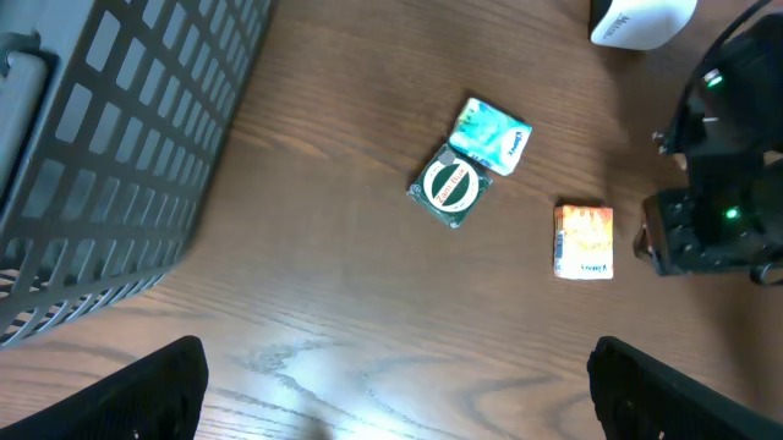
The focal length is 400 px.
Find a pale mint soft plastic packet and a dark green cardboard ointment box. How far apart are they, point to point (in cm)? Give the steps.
Pale mint soft plastic packet: pixel (491, 136), depth ~ 40.1 cm
Dark green cardboard ointment box: pixel (447, 190), depth ~ 40.0 cm
Offset in the image plane ~ 7.0 cm
Depth offset = 40.1 - 40.0 = 0.1 cm
Total distance = sqrt(offset in the image plane**2 + depth offset**2) = sqrt(7.0**2 + 0.1**2) = 7.0 cm
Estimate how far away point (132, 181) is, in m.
0.24
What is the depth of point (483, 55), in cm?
44.4
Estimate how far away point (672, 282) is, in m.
0.44
